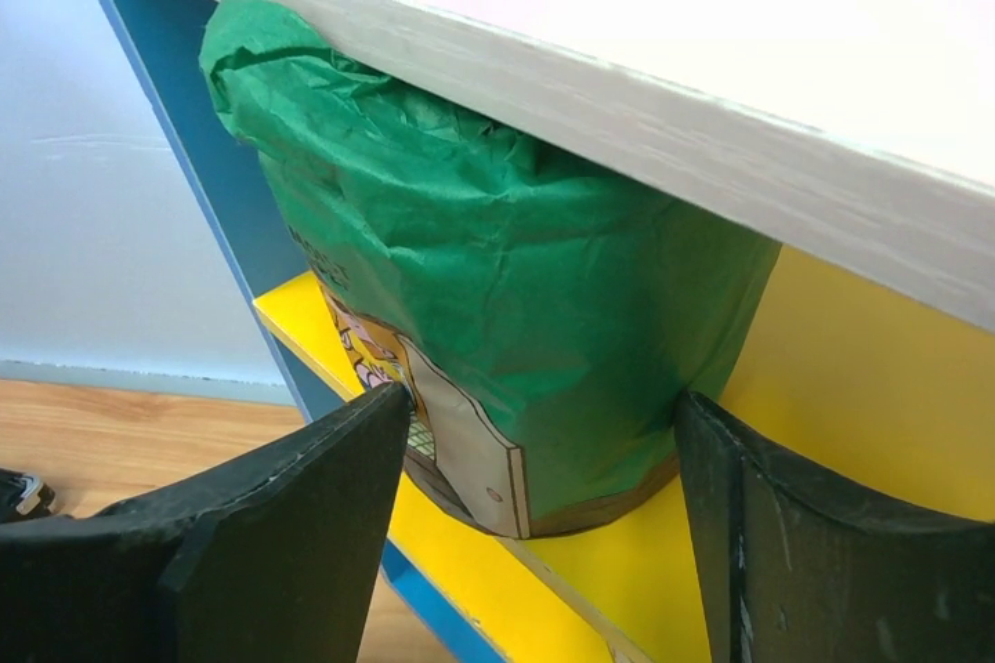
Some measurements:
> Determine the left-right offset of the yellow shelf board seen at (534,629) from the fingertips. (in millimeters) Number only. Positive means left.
+7
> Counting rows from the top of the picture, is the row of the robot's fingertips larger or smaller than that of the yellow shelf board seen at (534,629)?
smaller
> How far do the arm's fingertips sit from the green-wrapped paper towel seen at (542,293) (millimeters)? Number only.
59
